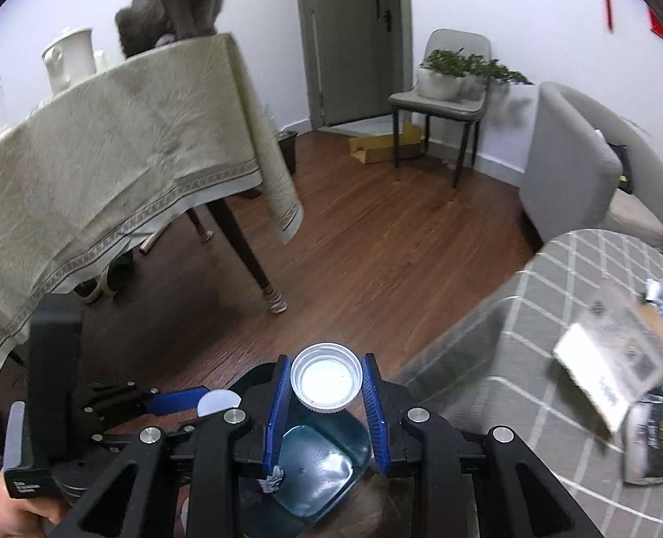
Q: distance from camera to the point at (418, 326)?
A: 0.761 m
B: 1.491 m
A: A
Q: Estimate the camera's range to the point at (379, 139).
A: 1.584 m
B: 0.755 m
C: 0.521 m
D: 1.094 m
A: A
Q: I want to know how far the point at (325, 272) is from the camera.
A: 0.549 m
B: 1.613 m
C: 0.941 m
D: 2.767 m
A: C
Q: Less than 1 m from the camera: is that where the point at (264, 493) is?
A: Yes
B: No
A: A
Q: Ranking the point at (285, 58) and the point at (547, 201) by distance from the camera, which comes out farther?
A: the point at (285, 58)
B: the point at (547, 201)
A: A
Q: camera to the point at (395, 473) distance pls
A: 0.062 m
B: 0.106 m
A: A
